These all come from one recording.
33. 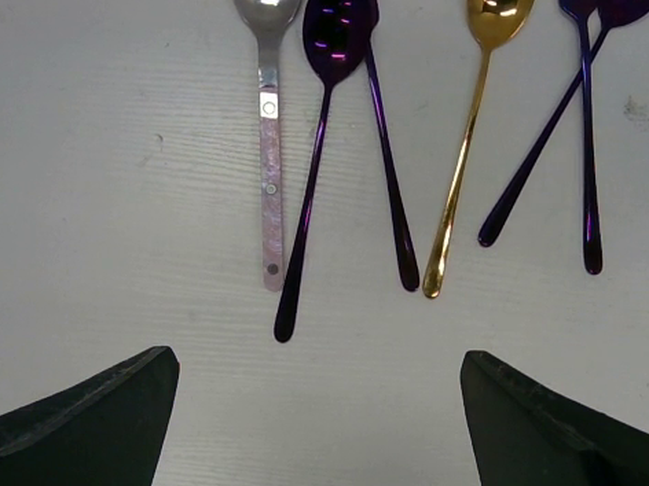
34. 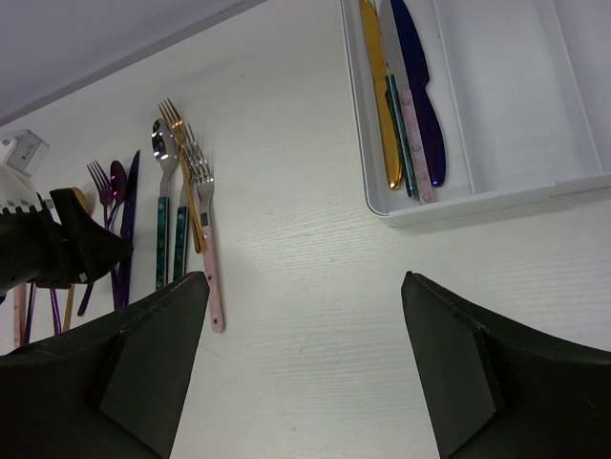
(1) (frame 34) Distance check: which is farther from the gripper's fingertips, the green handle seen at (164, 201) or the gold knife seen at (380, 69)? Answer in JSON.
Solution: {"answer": "green handle"}
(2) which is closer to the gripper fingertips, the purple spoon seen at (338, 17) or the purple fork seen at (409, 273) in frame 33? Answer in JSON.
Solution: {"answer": "purple fork"}
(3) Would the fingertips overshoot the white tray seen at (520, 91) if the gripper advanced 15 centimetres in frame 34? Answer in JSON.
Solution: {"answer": false}
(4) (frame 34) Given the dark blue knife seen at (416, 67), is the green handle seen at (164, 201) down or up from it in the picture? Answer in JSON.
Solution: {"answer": "down"}
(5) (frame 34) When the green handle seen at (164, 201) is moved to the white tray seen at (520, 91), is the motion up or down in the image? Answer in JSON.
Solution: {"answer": "up"}
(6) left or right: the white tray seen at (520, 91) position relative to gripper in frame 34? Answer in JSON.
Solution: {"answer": "right"}
